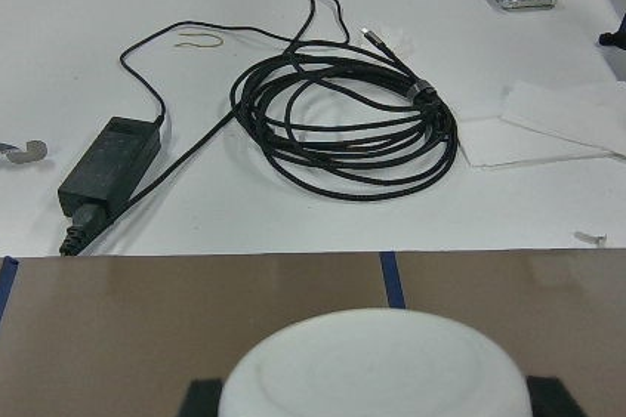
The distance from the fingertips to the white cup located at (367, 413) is 47 mm.
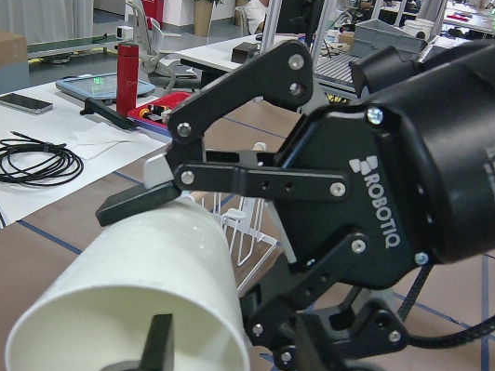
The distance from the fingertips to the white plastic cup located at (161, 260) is 43 mm.
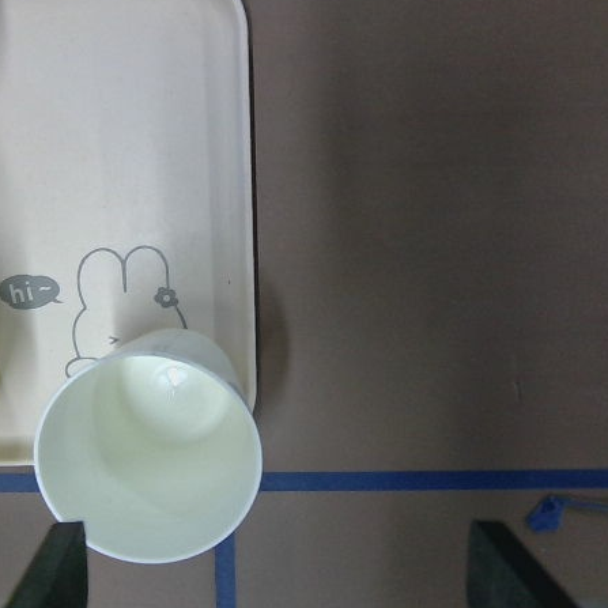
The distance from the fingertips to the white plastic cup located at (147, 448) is 114 mm.
